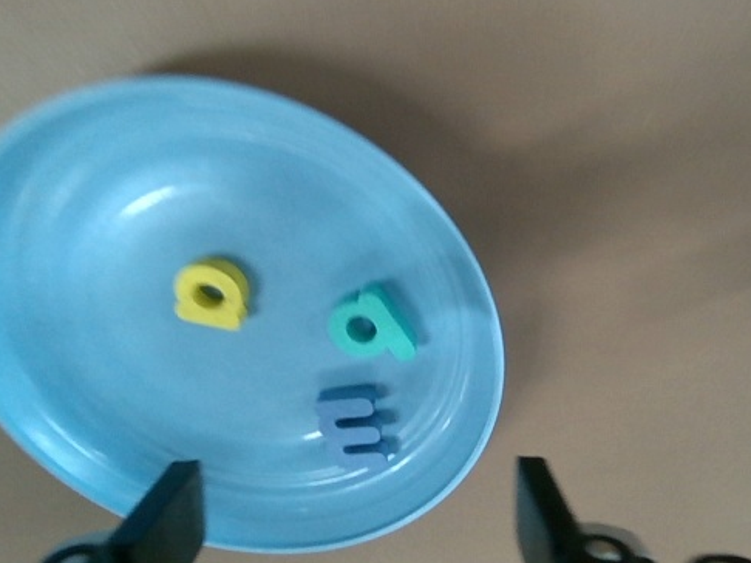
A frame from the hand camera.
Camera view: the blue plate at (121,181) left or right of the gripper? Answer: Left.
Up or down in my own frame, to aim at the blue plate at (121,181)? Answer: Up.
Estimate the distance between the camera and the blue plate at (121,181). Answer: 201 millimetres.
